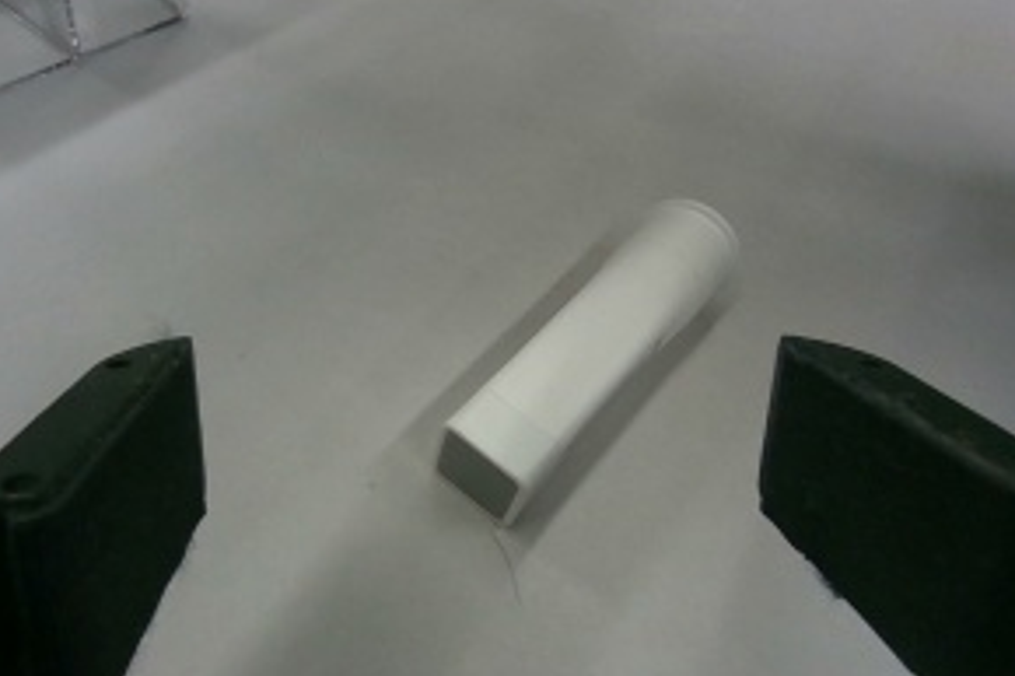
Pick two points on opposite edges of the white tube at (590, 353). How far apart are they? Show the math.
True span ≈ 2.0 cm
Edges: (551, 316), (622, 384)
Span in the image = √((622 − 551)² + (384 − 316)²) = 98 px
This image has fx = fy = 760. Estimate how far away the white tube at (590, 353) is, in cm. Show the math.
Depth = focal length × true span / span in the image = 760 × 2.0 / 98 = 15.5 cm
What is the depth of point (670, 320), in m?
0.167
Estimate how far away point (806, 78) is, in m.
0.283
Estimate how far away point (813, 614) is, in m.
0.149
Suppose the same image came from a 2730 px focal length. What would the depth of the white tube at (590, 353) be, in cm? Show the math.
Depth = focal length × true span / span in the image = 2730 × 2.0 / 98 = 55.7 cm
